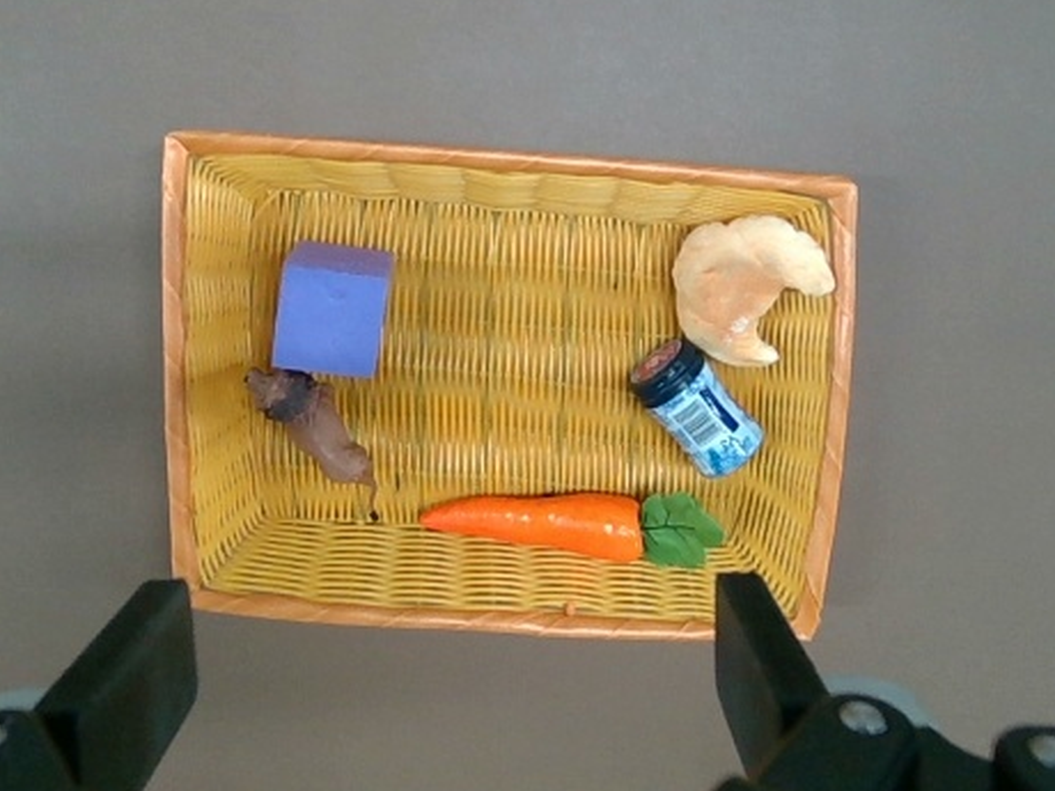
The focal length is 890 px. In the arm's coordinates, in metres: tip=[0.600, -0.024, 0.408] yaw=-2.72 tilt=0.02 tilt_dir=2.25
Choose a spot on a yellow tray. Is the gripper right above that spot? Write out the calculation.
Yellow tray: pixel (528, 296)
Spot straight below the gripper: (490, 275)
Offset right in the picture ≈ 0.023 m
Offset up in the picture ≈ -0.014 m
Picture right, in the arm's axes = (cos(yaw), sin(yaw)) = (cos(-2.72), sin(-2.72)) = (-0.912, -0.409)
Picture up, in the arm's axes = (-sin(yaw), cos(yaw)) = (0.409, -0.912)
Move = offset right × picture right + offset up × picture up = 0.023 × (-0.912, -0.409) + (-0.014) × (0.409, -0.912) = (-0.027, 0.003) m
Goal = tip + move = (0.600, -0.024) + (-0.027, 0.003) = (0.573, -0.021) m
Distance to move = √((-0.027)² + 0.003²) = 0.027 m
Lined up (within 0.02 m)? 0.027 ≥ 0.02, so no
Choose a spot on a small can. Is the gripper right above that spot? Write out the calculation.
Small can: pixel (673, 381)
Spot straight below the gripper: (490, 275)
Offset right in the picture ≈ 0.109 m
Offset up in the picture ≈ -0.060 m
Picture right, in the arm's axes = (cos(yaw), sin(yaw)) = (cos(-2.72), sin(-2.72)) = (-0.912, -0.409)
Picture up, in the arm's axes = (-sin(yaw), cos(yaw)) = (0.409, -0.912)
Move = offset right × picture right + offset up × picture up = 0.109 × (-0.912, -0.409) + (-0.060) × (0.409, -0.912) = (-0.124, 0.010) m
Goal = tip + move = (0.600, -0.024) + (-0.124, 0.010) = (0.476, -0.014) m
Distance to move = √((-0.124)² + 0.010²) = 0.124 m
Lined up (within 0.02 m)? 0.124 ≥ 0.02, so no
